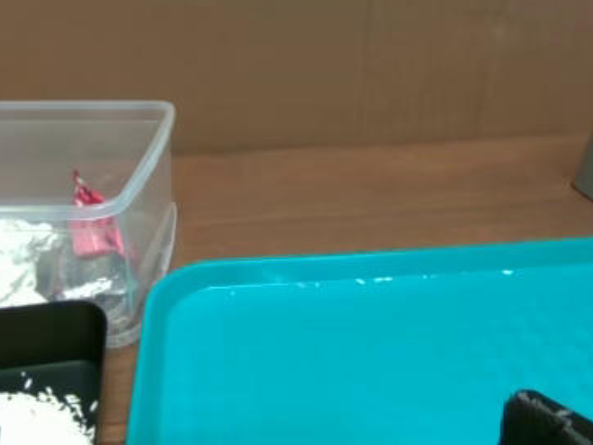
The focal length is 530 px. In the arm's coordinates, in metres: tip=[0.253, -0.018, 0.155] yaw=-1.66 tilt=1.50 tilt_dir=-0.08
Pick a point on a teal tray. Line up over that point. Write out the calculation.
Teal tray: at (334, 367)
Where the gripper would land: below the image
Error right in the image ~ 0.049 m
Error up in the image ~ 0.171 m
Image right, in the arm's axes = (cos(yaw), sin(yaw)) = (cos(-1.66), sin(-1.66)) = (-0.089, -0.996)
Image up, in the arm's axes = (-sin(yaw), cos(yaw)) = (0.996, -0.089)
Move = error right * image right + error up * image up = 0.049 * (-0.089, -0.996) + 0.171 * (0.996, -0.089) = (0.166, -0.064) m
Target = tip + move = (0.253, -0.018) + (0.166, -0.064) = (0.419, -0.082) m
Length of the move = sqrt(0.166**2 + (-0.064)**2) = 0.178 m
Lined up before moving (within 0.02 m)? 0.178 >= 0.02, so no
